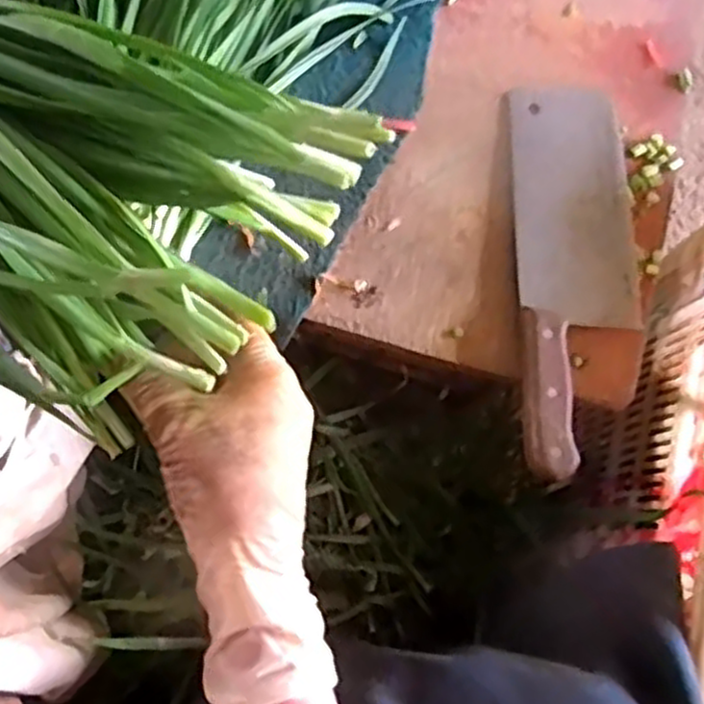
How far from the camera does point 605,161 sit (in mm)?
623

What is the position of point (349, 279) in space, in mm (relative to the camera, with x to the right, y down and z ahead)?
(-4, -52, 570)

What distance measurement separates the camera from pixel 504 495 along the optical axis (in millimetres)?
843

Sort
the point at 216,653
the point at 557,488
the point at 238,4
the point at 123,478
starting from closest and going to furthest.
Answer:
the point at 216,653, the point at 238,4, the point at 123,478, the point at 557,488

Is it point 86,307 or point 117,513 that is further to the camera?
point 117,513

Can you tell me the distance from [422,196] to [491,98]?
4.38 inches

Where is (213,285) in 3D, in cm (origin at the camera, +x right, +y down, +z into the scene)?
(-6.0, -2.9, 32.9)

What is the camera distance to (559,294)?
59.1 centimetres

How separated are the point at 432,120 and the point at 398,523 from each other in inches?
14.16

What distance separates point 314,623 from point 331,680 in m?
0.022

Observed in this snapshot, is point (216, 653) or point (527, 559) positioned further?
point (527, 559)

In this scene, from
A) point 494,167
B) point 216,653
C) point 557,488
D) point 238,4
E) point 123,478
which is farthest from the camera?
point 557,488

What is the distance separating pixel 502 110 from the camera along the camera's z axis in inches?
25.36

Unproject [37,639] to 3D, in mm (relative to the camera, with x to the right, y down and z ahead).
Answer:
(-220, 202, 505)

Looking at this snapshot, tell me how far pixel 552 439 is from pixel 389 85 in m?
0.298

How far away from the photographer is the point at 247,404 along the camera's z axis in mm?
324

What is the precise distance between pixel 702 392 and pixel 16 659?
52.6 centimetres

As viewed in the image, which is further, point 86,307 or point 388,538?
point 388,538

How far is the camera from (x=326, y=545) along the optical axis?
2.197 ft

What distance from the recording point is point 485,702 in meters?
0.448

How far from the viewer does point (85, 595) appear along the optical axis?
24.88 inches

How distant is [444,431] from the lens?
82.1cm
